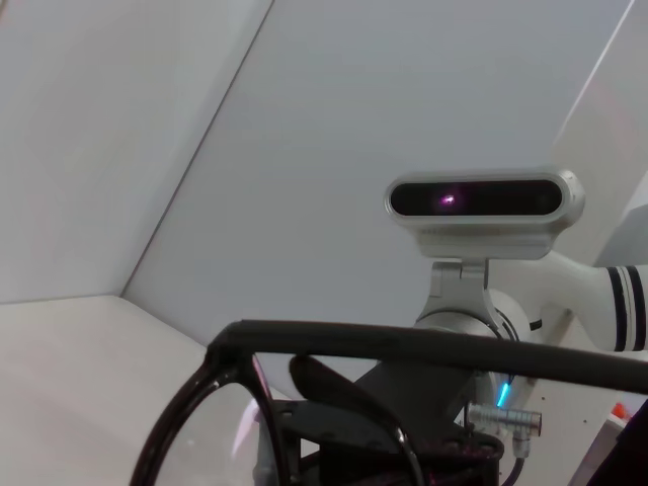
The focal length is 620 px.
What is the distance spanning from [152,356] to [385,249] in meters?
0.30

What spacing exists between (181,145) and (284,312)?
0.25 metres

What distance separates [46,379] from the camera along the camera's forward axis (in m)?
0.51

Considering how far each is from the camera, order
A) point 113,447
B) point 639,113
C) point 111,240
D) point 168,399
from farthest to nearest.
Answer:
point 639,113 → point 111,240 → point 168,399 → point 113,447

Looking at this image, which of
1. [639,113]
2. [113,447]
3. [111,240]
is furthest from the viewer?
[639,113]

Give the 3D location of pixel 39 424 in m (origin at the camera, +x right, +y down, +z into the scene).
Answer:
(-0.196, 0.127, 0.441)

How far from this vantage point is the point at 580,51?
0.73 meters

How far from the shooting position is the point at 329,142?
0.78m

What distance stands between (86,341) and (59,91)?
247 millimetres

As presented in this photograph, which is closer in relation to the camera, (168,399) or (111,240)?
(168,399)

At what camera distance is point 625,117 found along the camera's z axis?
1.67 metres

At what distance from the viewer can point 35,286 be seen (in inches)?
25.26

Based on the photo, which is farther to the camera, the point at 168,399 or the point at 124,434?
the point at 168,399

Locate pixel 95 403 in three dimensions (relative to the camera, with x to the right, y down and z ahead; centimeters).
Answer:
(-18.2, 13.0, 51.2)

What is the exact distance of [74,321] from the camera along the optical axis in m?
0.66

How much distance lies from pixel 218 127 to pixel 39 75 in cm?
32.0

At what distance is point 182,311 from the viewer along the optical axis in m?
0.81

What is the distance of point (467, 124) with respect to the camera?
748mm

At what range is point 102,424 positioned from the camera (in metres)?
0.48

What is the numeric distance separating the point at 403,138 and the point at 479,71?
0.390 ft

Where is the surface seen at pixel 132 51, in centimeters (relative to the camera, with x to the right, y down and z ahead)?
(-17.7, -18.6, 59.4)

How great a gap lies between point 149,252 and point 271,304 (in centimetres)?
17.9

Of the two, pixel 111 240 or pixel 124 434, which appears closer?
pixel 124 434
